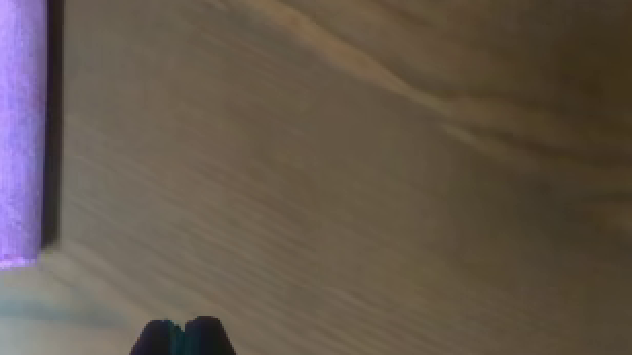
Prompt: what depth is the spot at (321, 212) at
Response: around 15.0 inches

Prompt: what depth is the spot at (388, 13) at
Response: around 15.6 inches

Prompt: what depth is the spot at (177, 222) at
Response: around 14.1 inches

Prompt: what depth is the spot at (208, 150) at
Response: around 14.3 inches

Prompt: what depth is the spot at (557, 150) at
Response: around 16.6 inches

